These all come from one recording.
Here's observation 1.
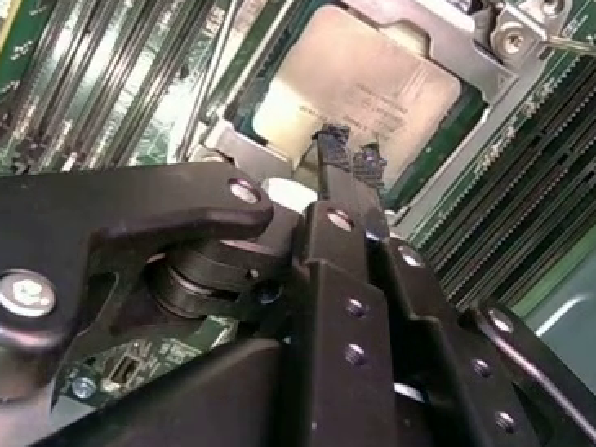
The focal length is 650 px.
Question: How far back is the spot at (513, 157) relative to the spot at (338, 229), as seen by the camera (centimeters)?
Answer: Around 5.9 cm

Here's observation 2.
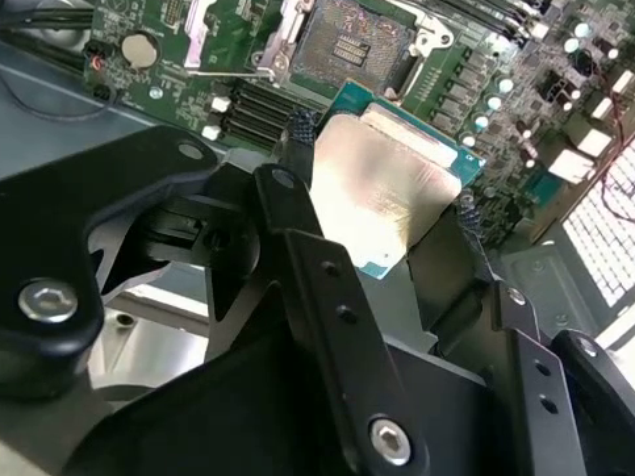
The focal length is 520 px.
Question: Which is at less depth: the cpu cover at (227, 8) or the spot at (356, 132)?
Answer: The spot at (356, 132)

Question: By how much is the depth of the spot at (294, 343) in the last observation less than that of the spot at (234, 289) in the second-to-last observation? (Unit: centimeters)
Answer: 3.4 cm

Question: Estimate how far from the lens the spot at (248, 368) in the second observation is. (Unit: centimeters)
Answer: Around 7.2 cm

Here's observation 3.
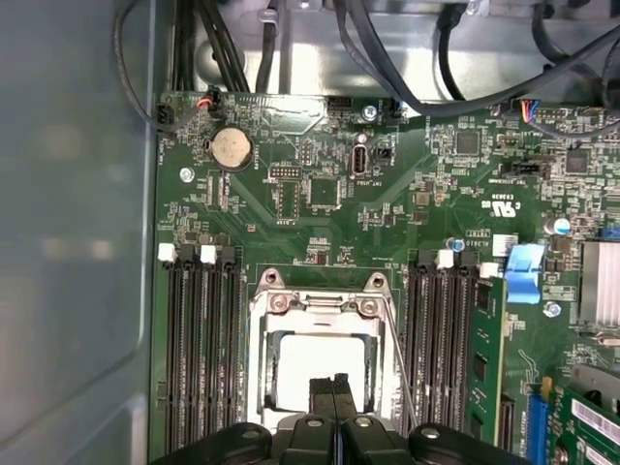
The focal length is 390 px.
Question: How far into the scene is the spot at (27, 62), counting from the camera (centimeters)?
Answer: Around 11.2 cm

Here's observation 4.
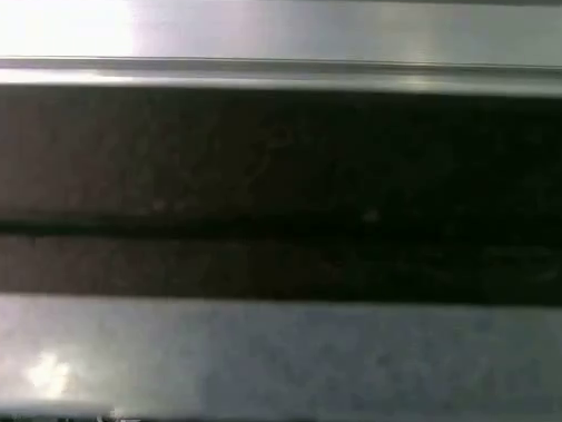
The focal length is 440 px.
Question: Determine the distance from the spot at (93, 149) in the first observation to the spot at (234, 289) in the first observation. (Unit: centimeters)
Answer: Around 8.3 cm

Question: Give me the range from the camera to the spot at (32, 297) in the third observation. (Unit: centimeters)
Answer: Around 11.8 cm

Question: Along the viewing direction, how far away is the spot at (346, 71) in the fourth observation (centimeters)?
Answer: Around 20.8 cm

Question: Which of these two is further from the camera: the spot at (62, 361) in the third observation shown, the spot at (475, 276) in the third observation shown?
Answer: The spot at (475, 276) in the third observation shown

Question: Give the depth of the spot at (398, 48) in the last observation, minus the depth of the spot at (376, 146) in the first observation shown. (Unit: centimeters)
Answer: 3.9 cm

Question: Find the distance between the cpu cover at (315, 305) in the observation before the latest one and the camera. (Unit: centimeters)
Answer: Around 19.6 cm

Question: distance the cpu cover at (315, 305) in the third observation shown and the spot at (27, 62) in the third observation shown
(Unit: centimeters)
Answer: Around 14.8 cm

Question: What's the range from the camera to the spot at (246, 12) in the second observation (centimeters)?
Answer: Around 29.2 cm

